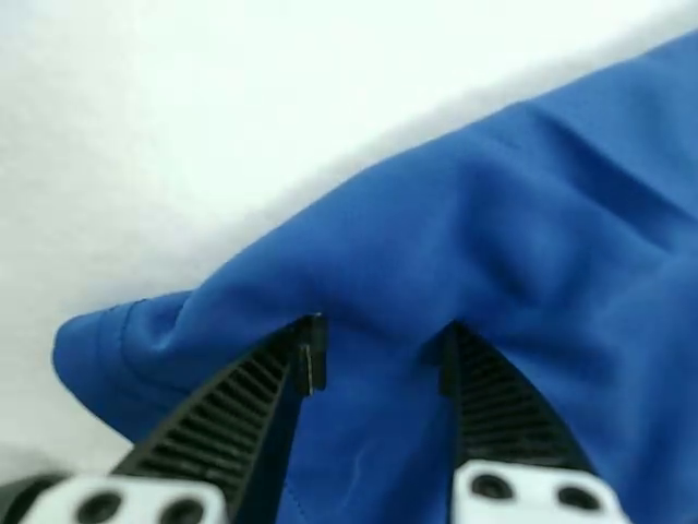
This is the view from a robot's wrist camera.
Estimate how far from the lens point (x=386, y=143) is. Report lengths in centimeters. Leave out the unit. 10.4
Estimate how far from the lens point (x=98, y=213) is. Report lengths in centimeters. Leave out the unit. 11.2
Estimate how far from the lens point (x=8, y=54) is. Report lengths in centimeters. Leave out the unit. 10.1
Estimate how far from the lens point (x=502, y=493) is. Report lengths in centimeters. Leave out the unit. 7.5
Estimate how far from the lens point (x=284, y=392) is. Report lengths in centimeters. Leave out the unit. 10.4
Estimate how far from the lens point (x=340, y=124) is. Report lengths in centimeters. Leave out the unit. 10.3
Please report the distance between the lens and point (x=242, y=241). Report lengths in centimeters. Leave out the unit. 11.3
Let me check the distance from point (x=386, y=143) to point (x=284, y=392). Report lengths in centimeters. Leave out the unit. 5.7
